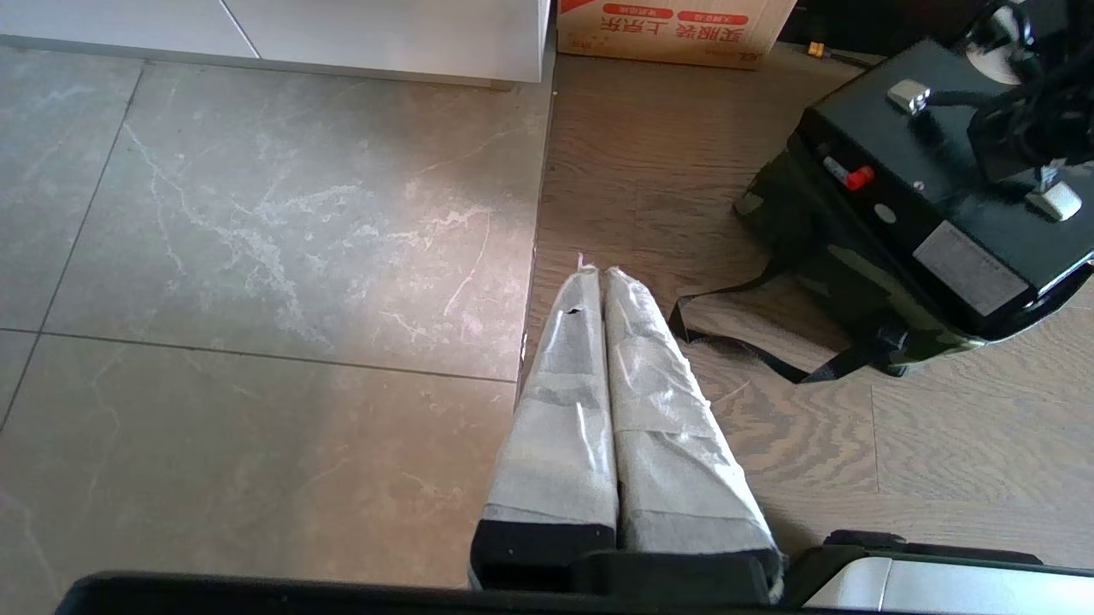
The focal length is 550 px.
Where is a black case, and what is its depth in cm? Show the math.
Location: (941, 187)
Edges: (840, 87), (983, 344)
Apparent size = √((983 - 840)² + (344 - 87)²) = 294 px
True size ≈ 29.8 cm
Distance = focal length · true size / apparent size = 550 · 29.8 / 294 = 55.7 cm
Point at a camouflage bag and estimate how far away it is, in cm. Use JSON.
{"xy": [795, 248], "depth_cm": 61.0}
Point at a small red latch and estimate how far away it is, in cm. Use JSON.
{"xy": [856, 176], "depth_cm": 55.7}
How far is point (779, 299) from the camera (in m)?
0.708
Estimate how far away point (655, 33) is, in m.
0.756
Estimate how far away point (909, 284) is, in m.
0.542
